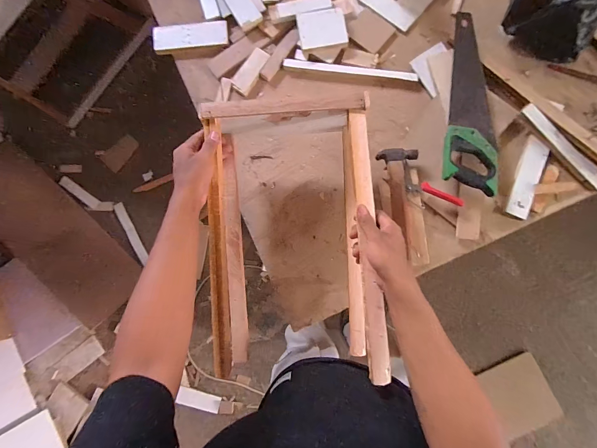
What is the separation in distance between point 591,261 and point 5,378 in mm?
2696

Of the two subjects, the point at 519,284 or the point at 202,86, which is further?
the point at 519,284

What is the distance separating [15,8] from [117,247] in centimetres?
101.4

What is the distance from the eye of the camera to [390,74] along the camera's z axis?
72.5 cm

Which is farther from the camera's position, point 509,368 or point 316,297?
point 509,368

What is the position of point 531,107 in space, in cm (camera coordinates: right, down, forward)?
(53.1, -26.5, 67.1)

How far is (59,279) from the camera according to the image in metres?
1.335

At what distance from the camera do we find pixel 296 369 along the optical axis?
0.583 metres

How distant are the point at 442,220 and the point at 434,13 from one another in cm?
52.4

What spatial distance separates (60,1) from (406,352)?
1.689m

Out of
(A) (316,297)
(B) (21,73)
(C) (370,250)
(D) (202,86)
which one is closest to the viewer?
(C) (370,250)

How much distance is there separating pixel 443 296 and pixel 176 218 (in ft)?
4.863

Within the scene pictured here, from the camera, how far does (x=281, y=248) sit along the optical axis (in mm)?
698

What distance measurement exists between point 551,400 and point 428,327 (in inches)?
58.29

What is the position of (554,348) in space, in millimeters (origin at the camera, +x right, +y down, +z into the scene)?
(1148, 560, 1320)

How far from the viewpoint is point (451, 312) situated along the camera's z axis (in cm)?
150.8

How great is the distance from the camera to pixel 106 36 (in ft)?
4.505

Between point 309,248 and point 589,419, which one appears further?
point 589,419

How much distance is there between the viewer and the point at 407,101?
2.404ft

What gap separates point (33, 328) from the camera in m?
1.305

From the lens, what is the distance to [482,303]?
56.93 inches

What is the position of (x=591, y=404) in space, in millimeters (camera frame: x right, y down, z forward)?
(1277, 785, 1284)

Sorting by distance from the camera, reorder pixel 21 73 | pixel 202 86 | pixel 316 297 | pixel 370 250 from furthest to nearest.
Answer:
1. pixel 21 73
2. pixel 202 86
3. pixel 316 297
4. pixel 370 250
